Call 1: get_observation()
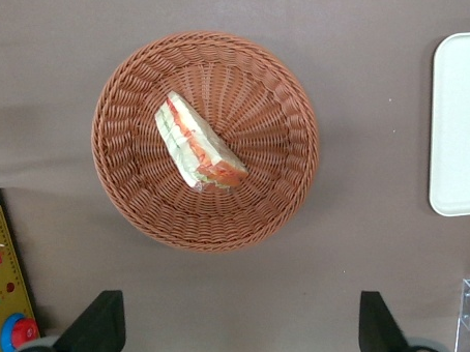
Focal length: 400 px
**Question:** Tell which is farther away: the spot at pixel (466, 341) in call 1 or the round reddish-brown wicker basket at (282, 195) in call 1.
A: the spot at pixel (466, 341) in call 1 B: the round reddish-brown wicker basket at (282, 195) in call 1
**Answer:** A

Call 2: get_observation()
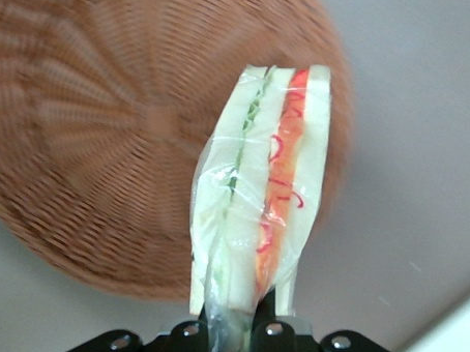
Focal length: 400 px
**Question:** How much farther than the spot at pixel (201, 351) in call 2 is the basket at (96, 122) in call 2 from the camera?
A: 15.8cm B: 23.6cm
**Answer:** B

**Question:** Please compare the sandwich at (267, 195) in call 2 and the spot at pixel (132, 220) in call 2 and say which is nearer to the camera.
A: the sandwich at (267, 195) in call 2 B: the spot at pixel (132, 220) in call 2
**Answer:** A

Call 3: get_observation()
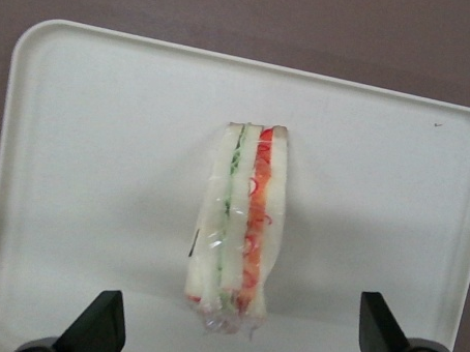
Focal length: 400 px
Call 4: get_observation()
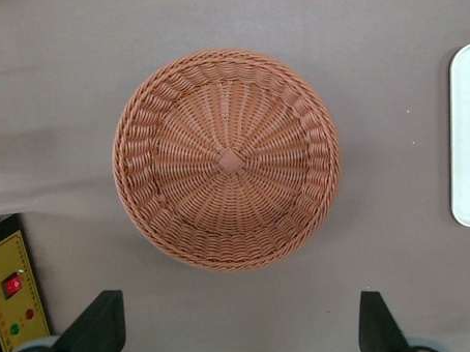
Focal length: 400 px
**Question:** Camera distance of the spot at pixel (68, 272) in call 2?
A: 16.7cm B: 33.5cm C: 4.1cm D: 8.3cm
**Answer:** B

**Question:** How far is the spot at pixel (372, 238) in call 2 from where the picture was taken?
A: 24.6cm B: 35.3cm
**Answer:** B

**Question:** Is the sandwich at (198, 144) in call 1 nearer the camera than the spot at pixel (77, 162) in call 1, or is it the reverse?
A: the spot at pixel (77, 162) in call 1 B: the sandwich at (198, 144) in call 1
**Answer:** B

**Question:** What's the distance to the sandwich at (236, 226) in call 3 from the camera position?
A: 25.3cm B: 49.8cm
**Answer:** A

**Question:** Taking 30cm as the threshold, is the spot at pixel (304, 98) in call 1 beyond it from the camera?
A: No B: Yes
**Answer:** B

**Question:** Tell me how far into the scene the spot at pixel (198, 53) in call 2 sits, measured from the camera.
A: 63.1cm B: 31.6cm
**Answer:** B

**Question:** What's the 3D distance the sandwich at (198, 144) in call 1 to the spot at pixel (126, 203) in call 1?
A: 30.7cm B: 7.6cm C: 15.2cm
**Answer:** C

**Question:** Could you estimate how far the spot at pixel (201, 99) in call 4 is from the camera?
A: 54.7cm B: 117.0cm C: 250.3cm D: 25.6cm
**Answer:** A

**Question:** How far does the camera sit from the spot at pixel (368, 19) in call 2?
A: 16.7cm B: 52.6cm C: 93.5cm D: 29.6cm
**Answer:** D

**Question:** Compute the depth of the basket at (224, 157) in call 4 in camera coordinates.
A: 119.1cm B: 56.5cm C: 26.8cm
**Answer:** B

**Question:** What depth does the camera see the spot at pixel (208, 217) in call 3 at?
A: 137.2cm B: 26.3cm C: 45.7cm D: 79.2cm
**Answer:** B

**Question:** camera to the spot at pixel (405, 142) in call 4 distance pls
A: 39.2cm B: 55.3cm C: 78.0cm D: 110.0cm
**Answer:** B

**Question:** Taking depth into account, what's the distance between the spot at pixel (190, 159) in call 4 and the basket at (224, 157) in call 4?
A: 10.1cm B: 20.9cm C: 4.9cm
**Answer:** C

